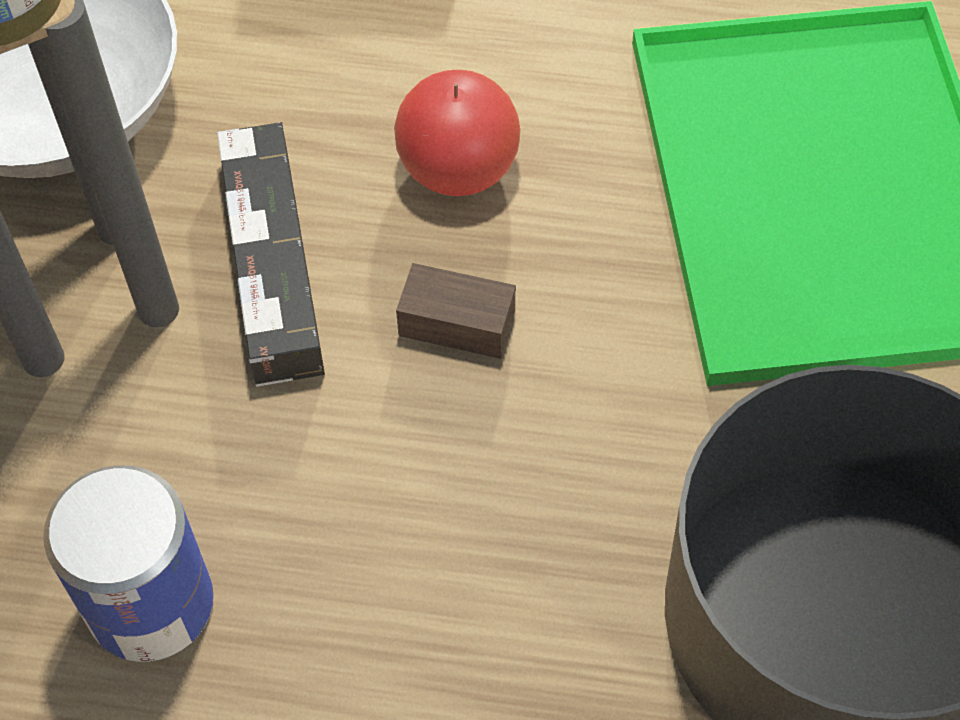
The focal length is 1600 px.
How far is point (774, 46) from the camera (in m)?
1.144
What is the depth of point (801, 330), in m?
1.023
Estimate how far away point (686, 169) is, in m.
1.089
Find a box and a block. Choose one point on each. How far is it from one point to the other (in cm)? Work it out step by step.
Box: pixel (269, 255), depth ≈ 101.7 cm
Block: pixel (456, 310), depth ≈ 100.0 cm
Gap across the image ≈ 12.4 cm
Depth gap = 101.7 - 100.0 = 1.7 cm
Straight-line distance = sqrt(gap across the image^2 + depth gap^2) = sqrt(12.4^2 + 1.7^2) = 12.5 cm
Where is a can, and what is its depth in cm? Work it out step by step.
Location: (130, 562)
Opposite edges: (69, 594), (192, 533)
Size in the image = sqrt((192 - 69)^2 + (594 - 533)^2) = 137 px
Actual size ≈ 7.1 cm
Depth = focal length * actual size / size in the image = 1600 * 7.1 / 137 = 82.9 cm
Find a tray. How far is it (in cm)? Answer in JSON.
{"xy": [811, 186], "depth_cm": 108.1}
